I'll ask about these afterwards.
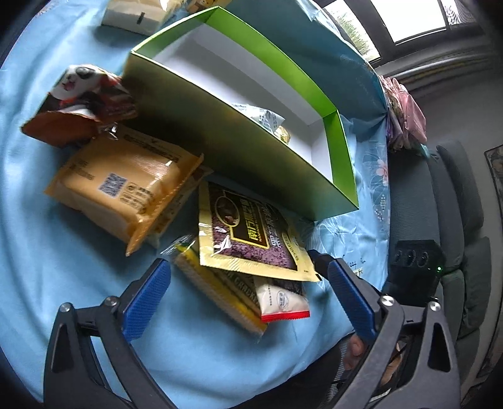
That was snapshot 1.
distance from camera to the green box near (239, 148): 14 centimetres
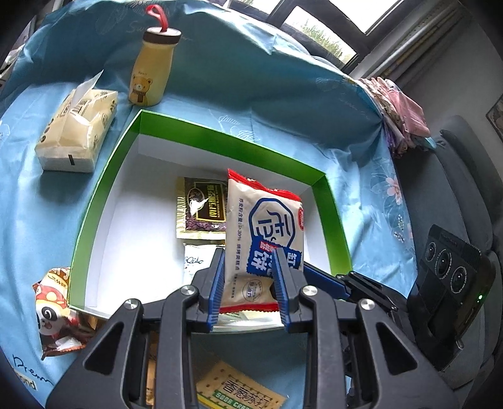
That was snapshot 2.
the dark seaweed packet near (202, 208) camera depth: 21 centimetres
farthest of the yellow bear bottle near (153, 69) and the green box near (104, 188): the yellow bear bottle
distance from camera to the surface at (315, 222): 28 centimetres
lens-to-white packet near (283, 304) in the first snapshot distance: 14 centimetres
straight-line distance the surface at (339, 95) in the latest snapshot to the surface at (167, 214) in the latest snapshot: 55 centimetres
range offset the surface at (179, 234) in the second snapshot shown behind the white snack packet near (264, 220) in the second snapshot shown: 6 centimetres
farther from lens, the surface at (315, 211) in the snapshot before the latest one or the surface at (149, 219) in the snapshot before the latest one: the surface at (315, 211) in the snapshot before the latest one
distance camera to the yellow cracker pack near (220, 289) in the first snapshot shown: 13 centimetres
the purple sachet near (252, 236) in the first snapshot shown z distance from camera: 14 centimetres
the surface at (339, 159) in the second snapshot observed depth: 48 centimetres
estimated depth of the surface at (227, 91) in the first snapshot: 22 centimetres
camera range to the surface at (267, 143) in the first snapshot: 13 centimetres
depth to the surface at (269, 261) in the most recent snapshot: 12 centimetres
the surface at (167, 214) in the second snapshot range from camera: 20 centimetres
